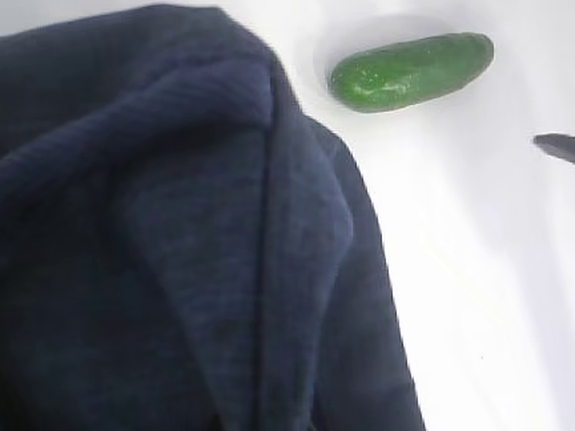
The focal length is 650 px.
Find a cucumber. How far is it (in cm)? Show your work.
Position in the image: (395, 76)
Endpoints: (405, 42), (420, 102)
Apparent size = √((420 - 405)² + (102 - 42)²) = 62 px
Actual size ≈ 4.5 cm
Depth = focal length · actual size / apparent size = 650 · 4.5 / 62 = 47.2 cm
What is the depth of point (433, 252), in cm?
53.4
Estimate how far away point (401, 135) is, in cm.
52.3
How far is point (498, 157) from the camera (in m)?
0.589
